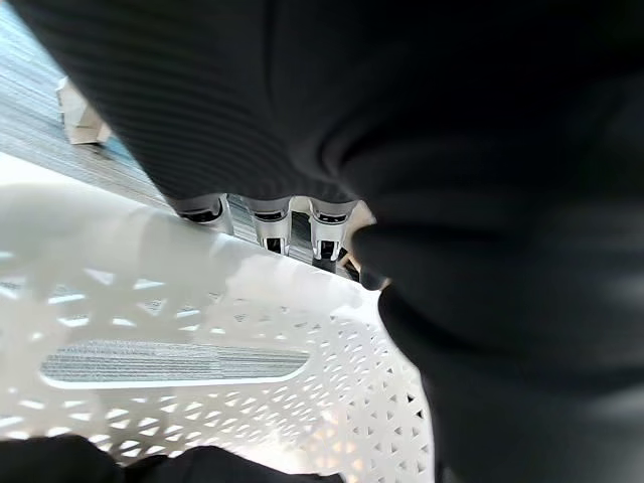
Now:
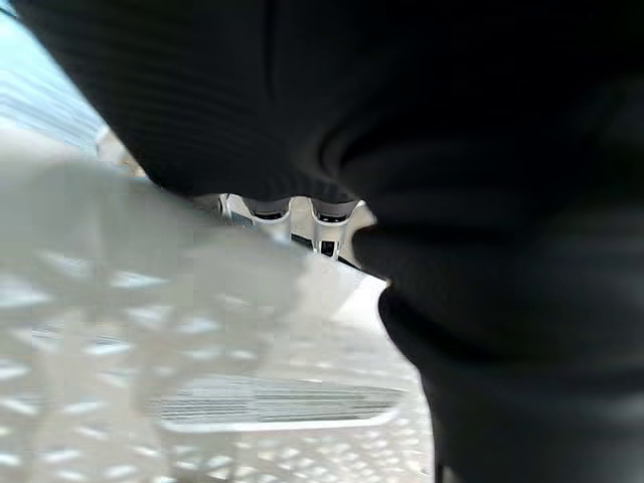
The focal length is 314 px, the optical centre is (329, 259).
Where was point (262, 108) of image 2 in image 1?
on the gripper
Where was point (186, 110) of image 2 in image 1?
on the gripper
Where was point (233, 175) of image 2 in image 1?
on the gripper
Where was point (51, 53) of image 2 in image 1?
on the gripper
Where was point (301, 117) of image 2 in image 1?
on the gripper
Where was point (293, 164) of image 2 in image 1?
on the gripper
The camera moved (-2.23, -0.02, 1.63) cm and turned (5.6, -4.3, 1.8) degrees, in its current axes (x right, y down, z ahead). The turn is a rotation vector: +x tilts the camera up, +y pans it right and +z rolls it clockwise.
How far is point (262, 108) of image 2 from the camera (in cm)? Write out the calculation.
In image 1: it moves with the camera, so can't triangulate
Estimated depth ~ 6.3 cm
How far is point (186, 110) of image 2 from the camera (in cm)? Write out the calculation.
In image 1: it moves with the camera, so can't triangulate
Estimated depth ~ 6.4 cm
